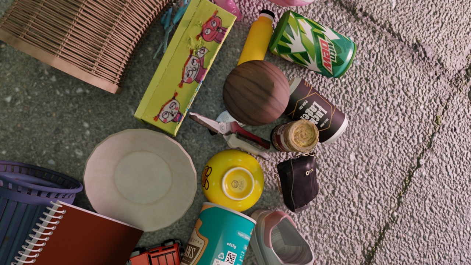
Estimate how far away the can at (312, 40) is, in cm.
63.4
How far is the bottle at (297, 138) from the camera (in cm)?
60.9
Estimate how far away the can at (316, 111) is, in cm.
63.5
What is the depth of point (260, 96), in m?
0.569
